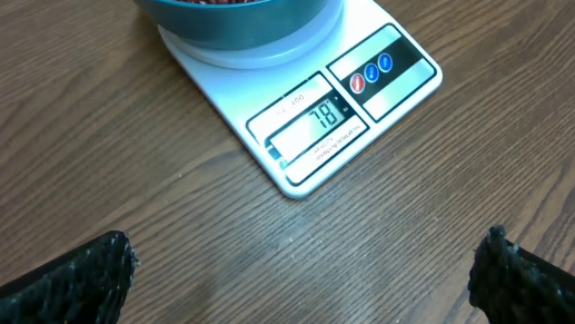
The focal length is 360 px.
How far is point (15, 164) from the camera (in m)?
0.248
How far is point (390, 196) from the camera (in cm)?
24.7
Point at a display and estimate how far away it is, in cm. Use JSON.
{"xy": [321, 117], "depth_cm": 25.0}
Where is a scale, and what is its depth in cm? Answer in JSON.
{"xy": [309, 94], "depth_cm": 25.4}
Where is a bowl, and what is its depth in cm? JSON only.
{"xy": [230, 27], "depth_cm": 20.0}
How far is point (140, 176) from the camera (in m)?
0.247
